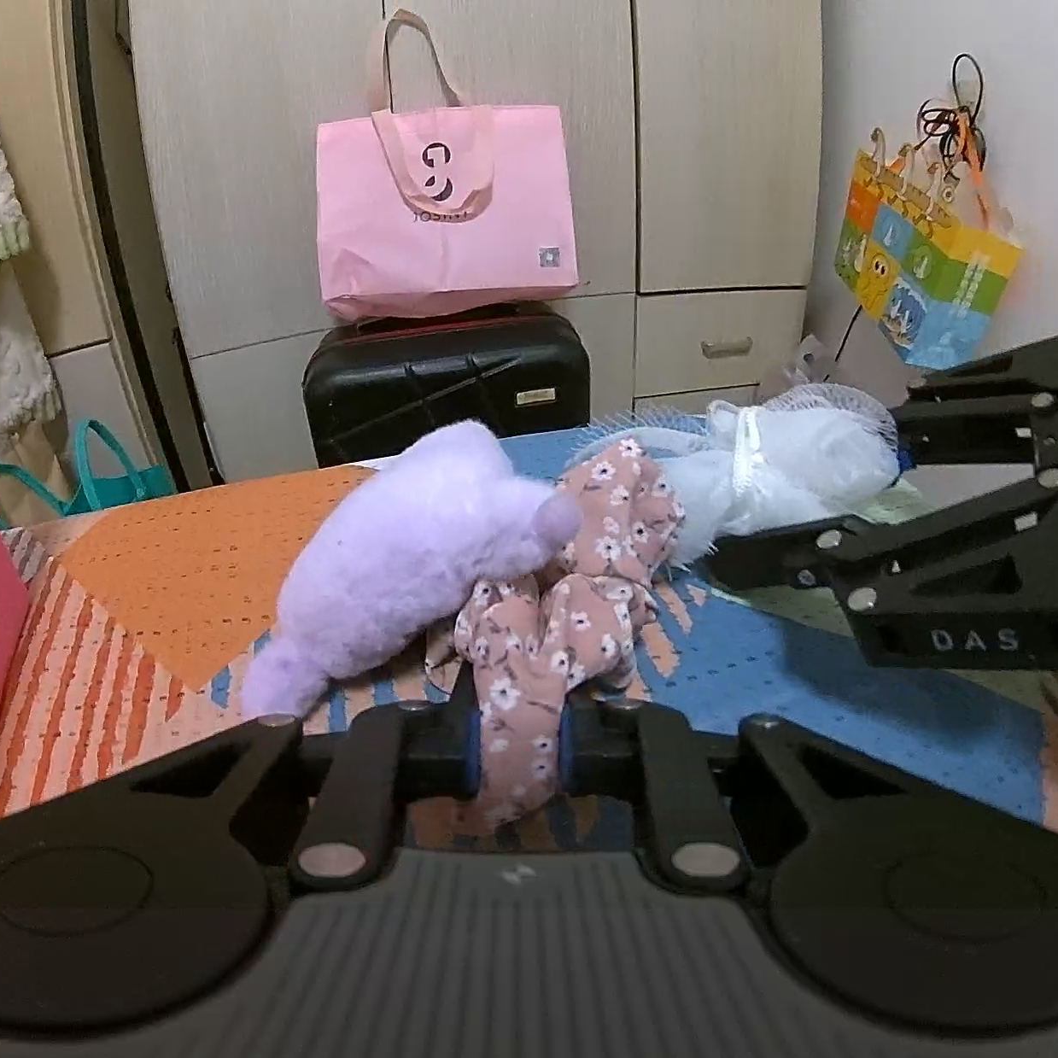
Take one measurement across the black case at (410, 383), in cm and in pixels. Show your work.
Actual span ≈ 34.2 cm
Edges: (304, 400), (587, 356)
Span in the image = √((587 − 304)² + (400 − 356)²) = 286 px
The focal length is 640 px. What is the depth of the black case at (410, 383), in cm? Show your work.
Distance from the camera = focal length × actual span ÷ span in the image = 640 × 34.2 ÷ 286 = 76.5 cm
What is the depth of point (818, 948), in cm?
4.4
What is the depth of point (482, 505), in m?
0.14
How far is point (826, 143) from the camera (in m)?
0.83
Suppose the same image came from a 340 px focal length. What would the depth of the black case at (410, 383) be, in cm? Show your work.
Distance from the camera = focal length × actual span ÷ span in the image = 340 × 34.2 ÷ 286 = 40.7 cm
